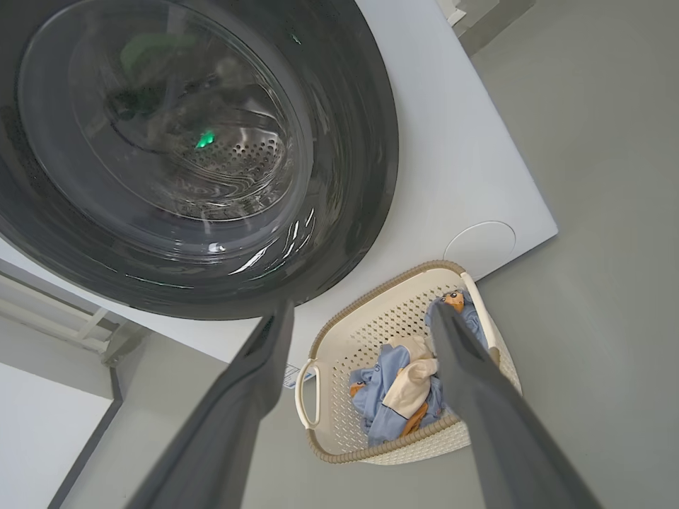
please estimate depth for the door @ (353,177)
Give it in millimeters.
361 mm
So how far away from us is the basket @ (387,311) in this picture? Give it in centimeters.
53.9 cm
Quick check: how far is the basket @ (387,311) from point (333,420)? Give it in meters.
0.175 m
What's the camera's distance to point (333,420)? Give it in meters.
0.491 m
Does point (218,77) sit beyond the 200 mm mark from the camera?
yes
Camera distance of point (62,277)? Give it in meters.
0.441 m
